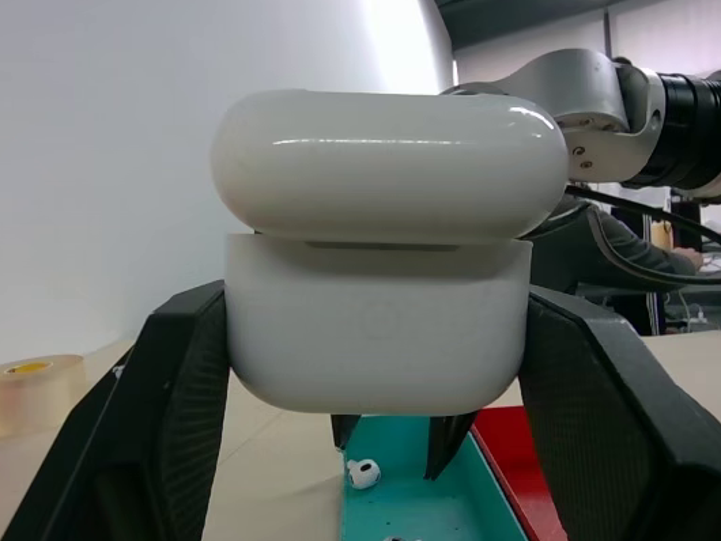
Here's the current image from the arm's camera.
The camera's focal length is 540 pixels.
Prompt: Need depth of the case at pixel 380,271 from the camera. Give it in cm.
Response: 8.5 centimeters.

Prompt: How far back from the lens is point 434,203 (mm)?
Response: Roughly 73 millimeters from the viewpoint.

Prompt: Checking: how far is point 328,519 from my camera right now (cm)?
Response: Depth: 32.1 centimeters.

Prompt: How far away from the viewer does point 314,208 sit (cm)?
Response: Roughly 7.4 centimeters.

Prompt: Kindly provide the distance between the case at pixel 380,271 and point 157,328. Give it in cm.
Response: That's roughly 3.5 centimeters.

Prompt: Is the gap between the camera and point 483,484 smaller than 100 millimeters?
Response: no

